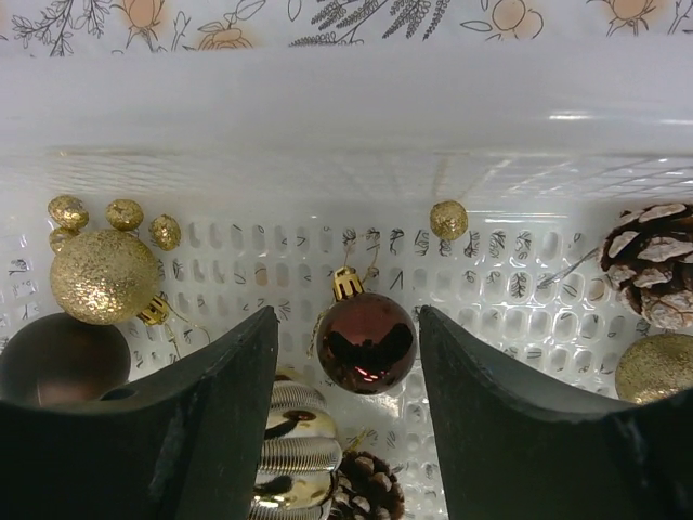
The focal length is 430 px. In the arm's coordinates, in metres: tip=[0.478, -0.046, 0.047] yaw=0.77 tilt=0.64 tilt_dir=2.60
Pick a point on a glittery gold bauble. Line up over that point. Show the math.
Glittery gold bauble: at (104, 273)
Going straight down, the gripper lands at: (345, 319)
Gap right in the picture ≈ -0.090 m
Gap up in the picture ≈ 0.015 m
Picture right, in the arm's axes = (cos(yaw), sin(yaw)) = (cos(0.77), sin(0.77)) = (0.718, 0.696)
Picture up, in the arm's axes = (-sin(yaw), cos(yaw)) = (-0.696, 0.718)
Move = gap right · picture right + gap up · picture up = -0.090 · (0.718, 0.696) + 0.015 · (-0.696, 0.718) = (-0.075, -0.052) m
Target = tip + move = (0.478, -0.046) + (-0.075, -0.052) = (0.403, -0.098) m
Length of the move = √((-0.075)² + (-0.052)²) = 0.091 m
Lined up already (within 0.02 m)? 0.091 ≥ 0.02, so no
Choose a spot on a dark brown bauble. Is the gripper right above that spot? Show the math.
Dark brown bauble: at (366, 335)
Going straight down, the gripper lands at: (345, 319)
Gap right in the picture ≈ 0.007 m
Gap up in the picture ≈ -0.004 m
Picture right, in the arm's axes = (cos(yaw), sin(yaw)) = (cos(0.77), sin(0.77)) = (0.718, 0.696)
Picture up, in the arm's axes = (-sin(yaw), cos(yaw)) = (-0.696, 0.718)
Move = gap right · picture right + gap up · picture up = 0.007 · (0.718, 0.696) + (-0.004) · (-0.696, 0.718) = (0.008, 0.002) m
Target = tip + move = (0.478, -0.046) + (0.008, 0.002) = (0.486, -0.044) m
Length of the move = √(0.008² + 0.002²) = 0.008 m
Lined up (within 0.02 m)? 0.008 < 0.02, so yes
